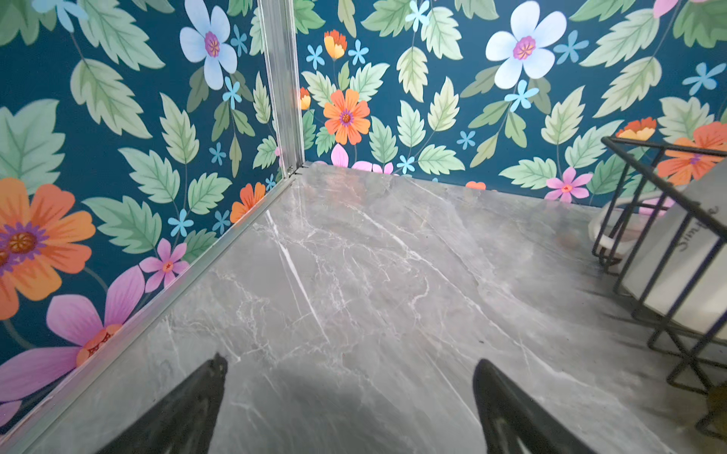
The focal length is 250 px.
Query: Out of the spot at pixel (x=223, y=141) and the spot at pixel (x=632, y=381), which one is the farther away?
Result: spot at pixel (x=223, y=141)
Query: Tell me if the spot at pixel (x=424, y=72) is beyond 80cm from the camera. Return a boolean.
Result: false
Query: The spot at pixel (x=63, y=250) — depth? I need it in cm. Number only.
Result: 21.7
